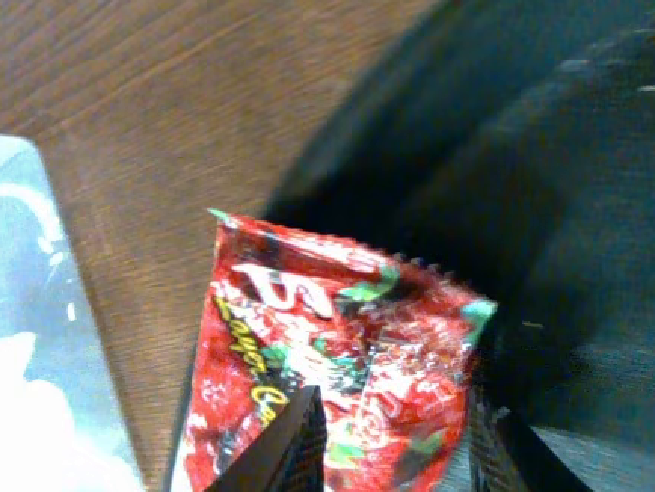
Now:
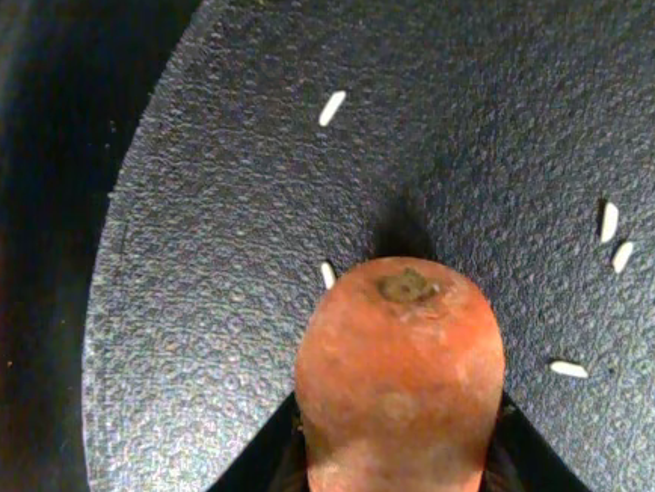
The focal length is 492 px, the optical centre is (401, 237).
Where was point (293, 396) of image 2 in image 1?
on the gripper
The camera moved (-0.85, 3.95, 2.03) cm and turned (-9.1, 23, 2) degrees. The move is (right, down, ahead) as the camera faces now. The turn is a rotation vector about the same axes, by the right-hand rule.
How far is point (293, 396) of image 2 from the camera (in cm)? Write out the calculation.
Match in image 1: it moves with the camera, so can't triangulate
Estimated depth ~ 8.4 cm
